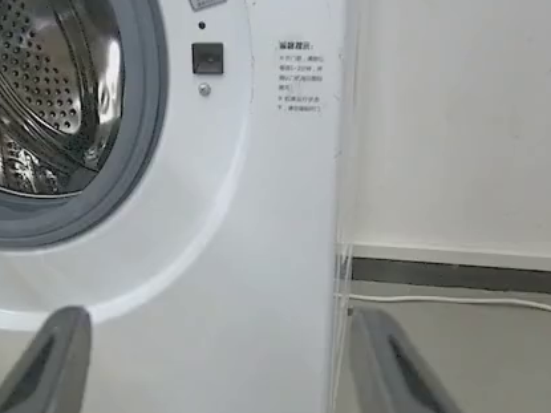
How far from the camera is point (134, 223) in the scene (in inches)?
21.11

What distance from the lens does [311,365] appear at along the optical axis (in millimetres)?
542

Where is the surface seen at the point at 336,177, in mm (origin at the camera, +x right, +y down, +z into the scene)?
(42, -20, 473)

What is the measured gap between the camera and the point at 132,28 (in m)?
0.469

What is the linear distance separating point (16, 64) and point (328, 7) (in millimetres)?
598

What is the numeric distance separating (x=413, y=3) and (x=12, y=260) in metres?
0.640

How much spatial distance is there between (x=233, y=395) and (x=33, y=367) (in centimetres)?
50.0

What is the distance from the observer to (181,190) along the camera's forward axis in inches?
20.32

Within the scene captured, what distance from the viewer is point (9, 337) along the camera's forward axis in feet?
1.922

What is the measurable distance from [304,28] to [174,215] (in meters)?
0.179

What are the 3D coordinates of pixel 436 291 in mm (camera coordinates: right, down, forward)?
(261, 140, 1091)

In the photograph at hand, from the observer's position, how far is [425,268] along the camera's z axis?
108.3 centimetres

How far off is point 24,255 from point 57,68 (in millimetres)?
396

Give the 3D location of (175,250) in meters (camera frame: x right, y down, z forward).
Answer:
(-0.083, 0.036, 0.535)

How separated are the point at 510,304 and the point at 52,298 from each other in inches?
29.40

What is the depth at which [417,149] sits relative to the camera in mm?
1013

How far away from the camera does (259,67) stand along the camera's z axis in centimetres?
44.9

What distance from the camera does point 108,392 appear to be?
23.34 inches
